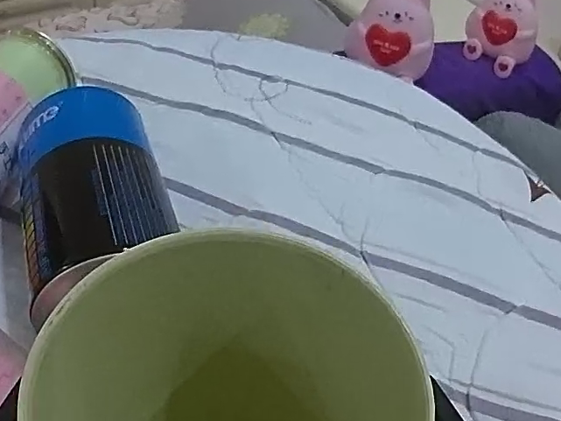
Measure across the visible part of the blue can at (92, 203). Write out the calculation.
Physical span: about 5.9 cm
Edge pixels: (21, 210), (168, 197)
Span in the image = sqrt((168 - 21)^2 + (210 - 197)^2) = 148 px
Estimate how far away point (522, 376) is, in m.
0.209
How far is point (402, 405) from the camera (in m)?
0.098
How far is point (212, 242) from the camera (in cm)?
11.3
